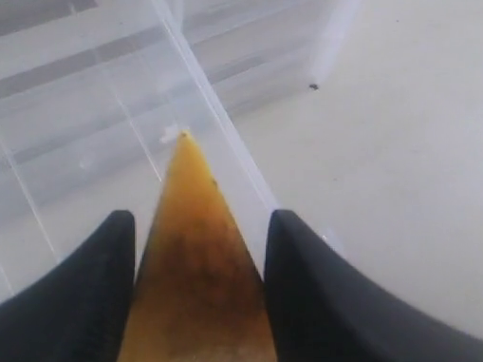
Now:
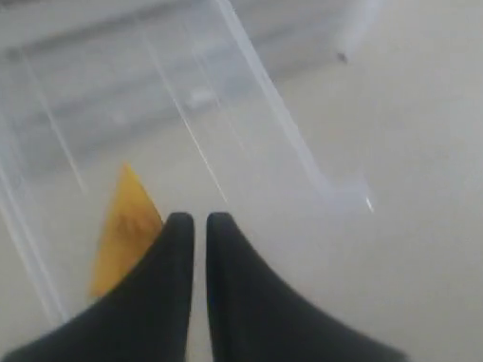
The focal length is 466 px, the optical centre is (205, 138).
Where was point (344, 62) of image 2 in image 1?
[316, 89]
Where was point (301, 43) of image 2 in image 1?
[270, 72]
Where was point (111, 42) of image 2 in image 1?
[72, 81]
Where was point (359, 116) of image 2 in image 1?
[334, 142]
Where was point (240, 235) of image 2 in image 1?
on the gripper
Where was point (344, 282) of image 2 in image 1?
hidden
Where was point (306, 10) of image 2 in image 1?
[273, 40]
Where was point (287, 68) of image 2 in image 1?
[258, 98]
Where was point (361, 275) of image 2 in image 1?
hidden
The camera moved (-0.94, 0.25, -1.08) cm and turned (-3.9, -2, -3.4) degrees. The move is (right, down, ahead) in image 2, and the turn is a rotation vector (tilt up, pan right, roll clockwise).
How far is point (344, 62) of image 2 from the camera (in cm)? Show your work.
Match in image 1: (316, 89)
Lens distortion: small
Corrected for the turn = (316, 89) rotated by (3.9, 2, 3.4) degrees = (338, 63)
Disparity in x = 338 - 344 = -6 px, too small to triangulate
Depth ~ 47.2 cm
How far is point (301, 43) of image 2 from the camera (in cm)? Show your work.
Match in image 1: (270, 72)
Lens distortion: small
Corrected for the turn = (270, 72) rotated by (3.9, 2, 3.4) degrees = (292, 43)
Disparity in x = 292 - 301 = -9 px, too small to triangulate
Depth ~ 41.8 cm
